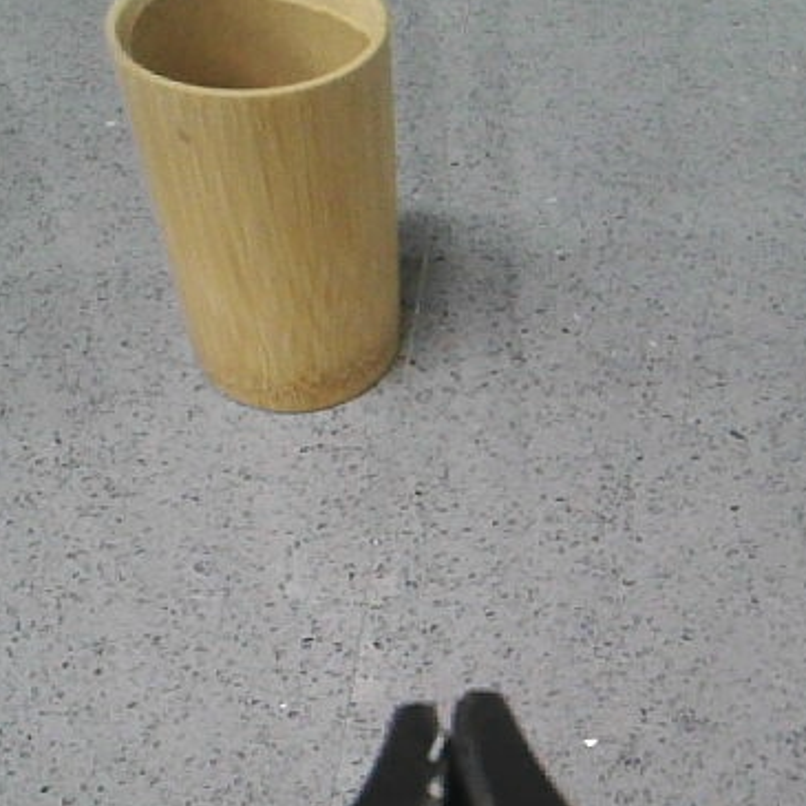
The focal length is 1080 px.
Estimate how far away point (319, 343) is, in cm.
37.2
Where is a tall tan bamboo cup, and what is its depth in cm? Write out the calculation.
Pixel: (277, 51)
Edge pixels: (153, 198), (394, 188)
Apparent size = sqrt((394 - 153)**2 + (198 - 188)**2) = 241 px
Physical size ~ 7.6 cm
Distance from the camera = focal length * physical size / apparent size = 1080 * 7.6 / 241 = 34.1 cm
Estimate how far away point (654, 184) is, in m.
0.481
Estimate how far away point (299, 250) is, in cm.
33.6
